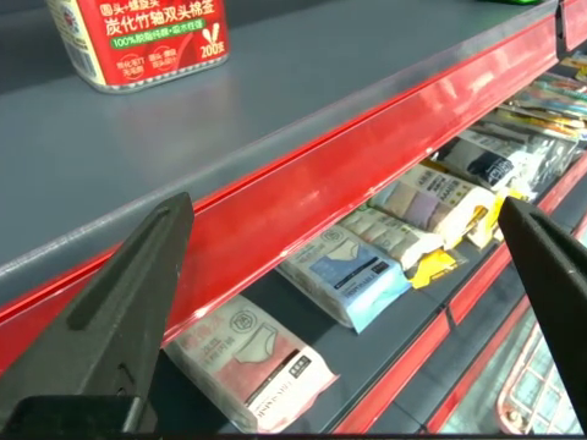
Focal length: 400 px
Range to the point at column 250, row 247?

Around 17.5 cm

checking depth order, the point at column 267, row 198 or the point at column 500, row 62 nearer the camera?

The point at column 267, row 198

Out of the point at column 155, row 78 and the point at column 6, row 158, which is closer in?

The point at column 6, row 158

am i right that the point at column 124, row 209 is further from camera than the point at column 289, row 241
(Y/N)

N

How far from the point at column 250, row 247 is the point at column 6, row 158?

Around 11.3 cm

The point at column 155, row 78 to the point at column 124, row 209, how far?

Around 10.9 cm

